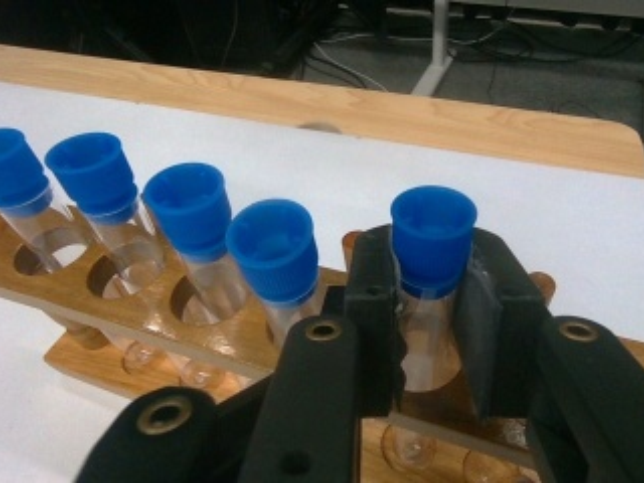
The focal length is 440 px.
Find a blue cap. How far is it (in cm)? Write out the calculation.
Location: (433, 212)
Opposite edges: (433, 186), (433, 296)
Size in pixels = 296 - 186 = 110 px
Actual size ≈ 2.1 cm
Depth = focal length · actual size / size in pixels = 440 · 2.1 / 110 = 8.4 cm
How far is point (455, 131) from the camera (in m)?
0.350
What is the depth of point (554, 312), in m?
0.210
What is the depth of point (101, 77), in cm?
44.7
